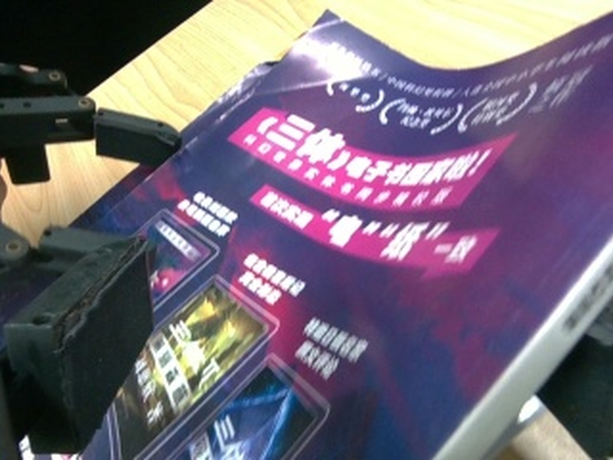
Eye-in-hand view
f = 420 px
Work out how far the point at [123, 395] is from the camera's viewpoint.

around 14.2 centimeters

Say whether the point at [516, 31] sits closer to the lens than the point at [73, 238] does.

no

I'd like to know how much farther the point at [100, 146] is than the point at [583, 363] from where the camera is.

around 12.4 centimeters

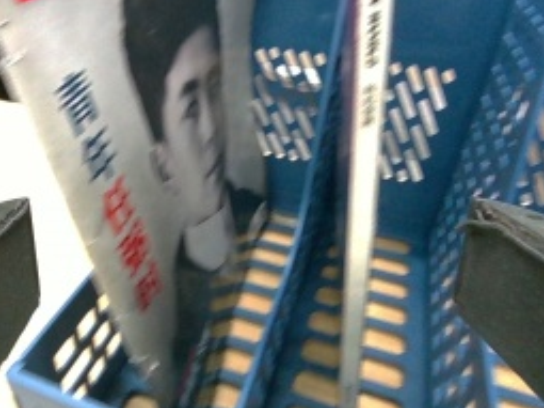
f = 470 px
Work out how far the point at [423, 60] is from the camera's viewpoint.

around 30.7 centimeters

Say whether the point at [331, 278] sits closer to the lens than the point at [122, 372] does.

no

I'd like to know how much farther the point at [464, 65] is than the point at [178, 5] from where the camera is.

around 9.6 centimeters

